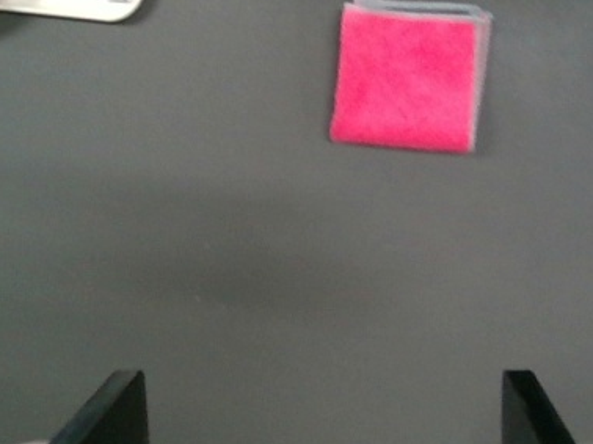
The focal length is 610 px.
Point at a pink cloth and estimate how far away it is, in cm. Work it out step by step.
Location: (413, 57)
Opposite edges: (403, 147), (418, 3)
Apparent size = sqrt((418 - 403)**2 + (147 - 3)**2) = 145 px
Real size ~ 11.9 cm
Depth = focal length * real size / apparent size = 610 * 11.9 / 145 = 50.1 cm
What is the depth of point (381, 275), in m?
0.551
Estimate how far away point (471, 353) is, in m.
0.554
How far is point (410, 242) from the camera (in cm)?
54.3
